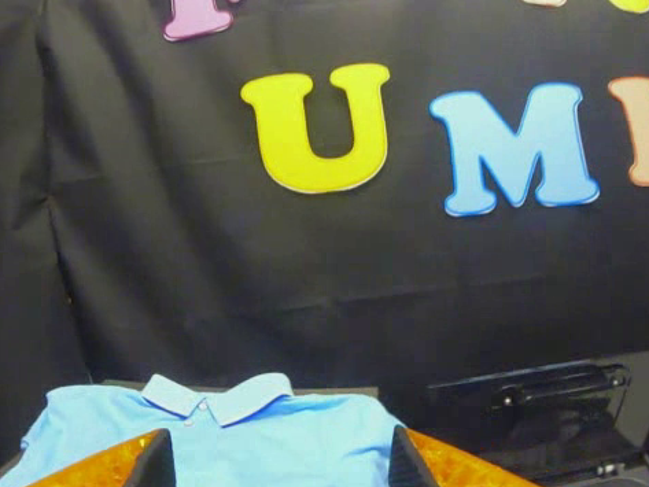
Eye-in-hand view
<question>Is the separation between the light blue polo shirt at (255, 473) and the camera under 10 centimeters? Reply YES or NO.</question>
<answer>NO.</answer>
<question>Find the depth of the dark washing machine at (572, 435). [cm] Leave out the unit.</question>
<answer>44.0</answer>
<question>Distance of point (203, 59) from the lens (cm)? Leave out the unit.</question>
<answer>89.7</answer>
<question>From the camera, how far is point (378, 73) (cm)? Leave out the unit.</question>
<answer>91.1</answer>
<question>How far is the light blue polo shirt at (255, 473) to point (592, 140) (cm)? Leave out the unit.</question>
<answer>102.3</answer>
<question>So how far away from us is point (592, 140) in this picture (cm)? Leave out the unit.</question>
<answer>88.2</answer>
